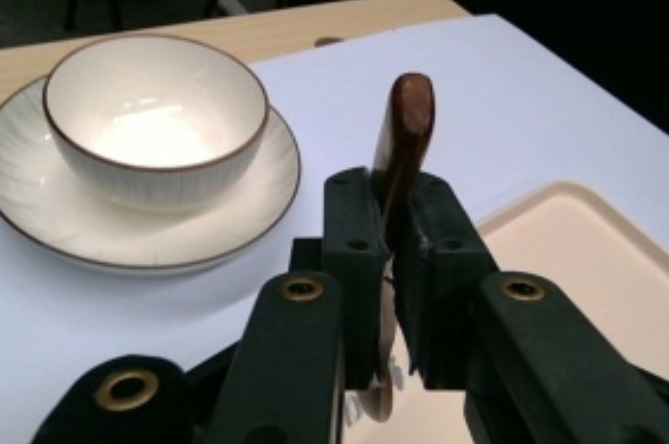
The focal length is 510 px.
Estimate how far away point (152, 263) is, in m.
0.281
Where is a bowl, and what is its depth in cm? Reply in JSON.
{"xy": [154, 100], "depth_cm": 31.6}
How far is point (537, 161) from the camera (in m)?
0.454
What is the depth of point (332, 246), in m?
0.084
